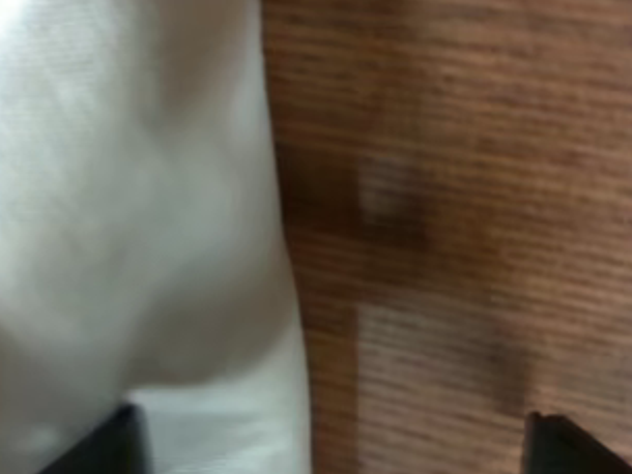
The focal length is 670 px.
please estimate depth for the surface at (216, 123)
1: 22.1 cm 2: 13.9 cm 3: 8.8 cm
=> 3
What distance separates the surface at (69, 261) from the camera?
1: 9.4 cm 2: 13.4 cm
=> 1
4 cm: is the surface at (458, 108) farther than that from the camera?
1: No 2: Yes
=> 2
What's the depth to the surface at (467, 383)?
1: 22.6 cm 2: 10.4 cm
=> 2
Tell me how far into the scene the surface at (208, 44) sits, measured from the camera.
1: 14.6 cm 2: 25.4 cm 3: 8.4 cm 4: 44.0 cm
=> 3
